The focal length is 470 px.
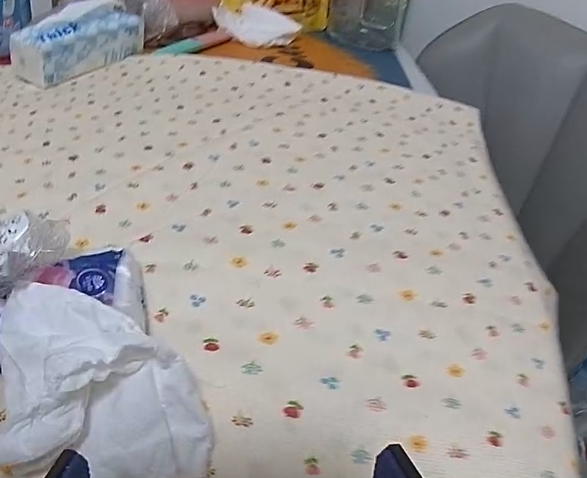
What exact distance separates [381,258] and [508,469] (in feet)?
0.44

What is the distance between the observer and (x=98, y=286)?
19.1cm

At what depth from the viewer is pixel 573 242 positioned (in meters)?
0.61

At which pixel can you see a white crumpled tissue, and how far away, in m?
(117, 383), 0.148 m

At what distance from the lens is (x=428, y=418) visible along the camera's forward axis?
184 millimetres

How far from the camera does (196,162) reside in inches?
12.85

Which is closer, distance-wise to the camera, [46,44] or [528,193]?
[46,44]

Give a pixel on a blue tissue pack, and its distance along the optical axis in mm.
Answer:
(94, 278), 195 mm

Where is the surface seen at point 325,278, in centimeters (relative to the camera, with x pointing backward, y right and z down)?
(-24.4, 1.7, 2.0)

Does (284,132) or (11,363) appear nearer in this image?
(11,363)

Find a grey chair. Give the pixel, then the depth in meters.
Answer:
(572, 132), 0.621 meters

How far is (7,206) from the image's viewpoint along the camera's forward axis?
0.872 feet

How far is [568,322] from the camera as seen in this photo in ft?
1.92

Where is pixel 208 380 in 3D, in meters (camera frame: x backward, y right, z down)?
(-0.183, -0.034, 0.058)

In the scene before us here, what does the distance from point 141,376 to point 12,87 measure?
0.47 meters

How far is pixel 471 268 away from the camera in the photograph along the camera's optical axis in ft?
0.89

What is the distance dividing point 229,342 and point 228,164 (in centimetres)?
16.3

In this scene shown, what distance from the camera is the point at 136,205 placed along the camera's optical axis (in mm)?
277

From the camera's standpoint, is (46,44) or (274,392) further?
(46,44)

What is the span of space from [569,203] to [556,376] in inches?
20.09
